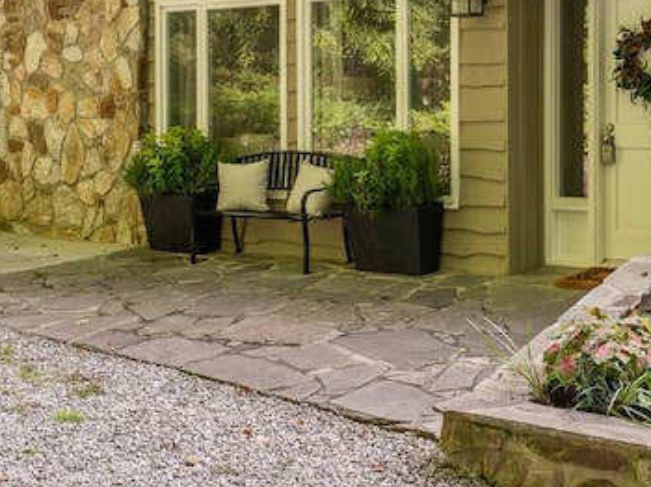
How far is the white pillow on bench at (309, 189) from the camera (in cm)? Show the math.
Endpoints: (314, 164), (299, 215)
True size ≈ 35.7 cm
Size in pixels = √((314 − 299)² + (215 − 164)²) = 53 px
Focal length ≈ 970 px
Distance = focal length × true size ÷ size in pixels = 970 × 35.7 ÷ 53 = 653.4 cm
